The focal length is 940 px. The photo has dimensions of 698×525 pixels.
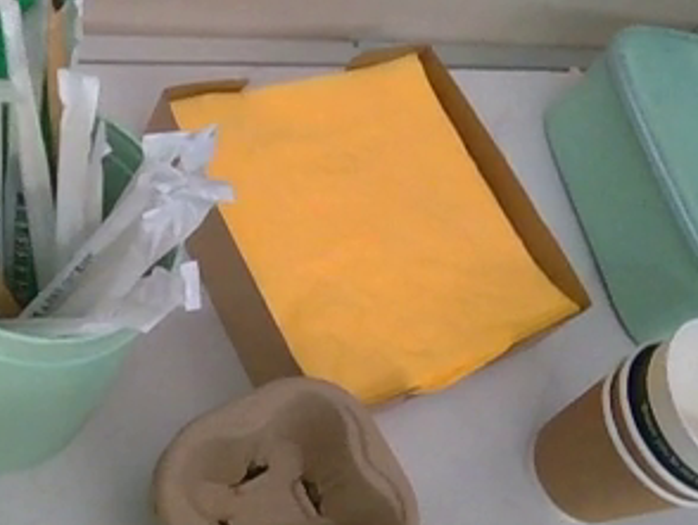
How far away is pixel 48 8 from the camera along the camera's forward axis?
0.292m

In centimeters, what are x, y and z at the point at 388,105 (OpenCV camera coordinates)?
(2.4, -10.1, 60.8)

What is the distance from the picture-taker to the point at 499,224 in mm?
609

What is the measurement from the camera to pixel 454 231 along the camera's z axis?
1.935 feet

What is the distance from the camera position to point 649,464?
0.481 metres

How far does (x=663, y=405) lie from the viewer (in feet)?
1.535

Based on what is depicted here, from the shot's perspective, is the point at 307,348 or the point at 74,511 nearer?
the point at 74,511

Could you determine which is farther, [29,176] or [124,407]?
[124,407]

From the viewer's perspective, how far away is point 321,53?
0.696 meters

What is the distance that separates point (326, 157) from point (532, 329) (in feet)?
0.527

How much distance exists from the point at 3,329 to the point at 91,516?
0.147 m

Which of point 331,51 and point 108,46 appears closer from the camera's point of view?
point 108,46

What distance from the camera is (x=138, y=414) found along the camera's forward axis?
18.85 inches

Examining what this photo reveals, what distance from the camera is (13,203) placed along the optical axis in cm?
33.0

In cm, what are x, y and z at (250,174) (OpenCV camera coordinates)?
(-5.7, -5.0, 53.3)

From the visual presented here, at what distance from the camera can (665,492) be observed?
488mm

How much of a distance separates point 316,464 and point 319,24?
1.204ft

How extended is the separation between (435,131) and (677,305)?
0.196 m

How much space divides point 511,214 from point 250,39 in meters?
0.225

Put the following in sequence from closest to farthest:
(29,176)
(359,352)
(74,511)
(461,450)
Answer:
(29,176) < (74,511) < (359,352) < (461,450)

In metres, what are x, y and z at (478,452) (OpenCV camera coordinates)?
(0.076, 0.112, 0.563)

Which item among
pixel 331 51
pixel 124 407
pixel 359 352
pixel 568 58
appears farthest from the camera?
pixel 568 58

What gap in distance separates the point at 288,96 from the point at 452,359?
187mm
